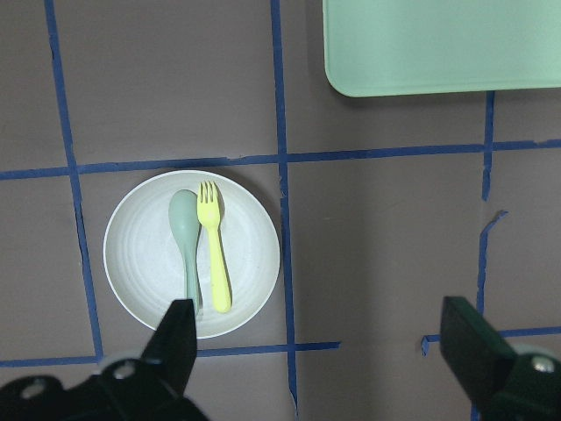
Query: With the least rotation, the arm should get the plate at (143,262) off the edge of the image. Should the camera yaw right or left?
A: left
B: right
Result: B
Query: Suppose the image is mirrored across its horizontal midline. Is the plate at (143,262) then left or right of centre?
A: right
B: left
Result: B
